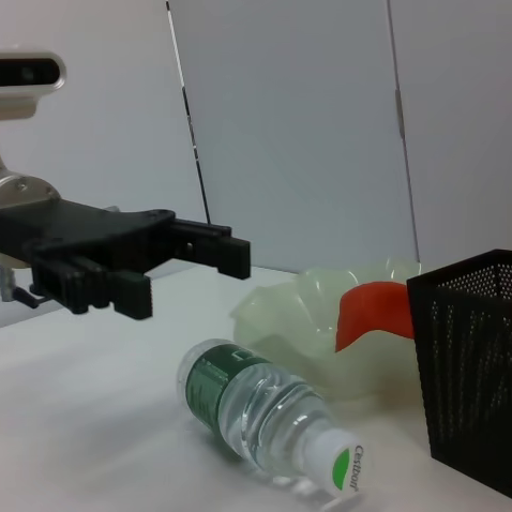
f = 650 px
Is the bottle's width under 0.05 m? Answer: No
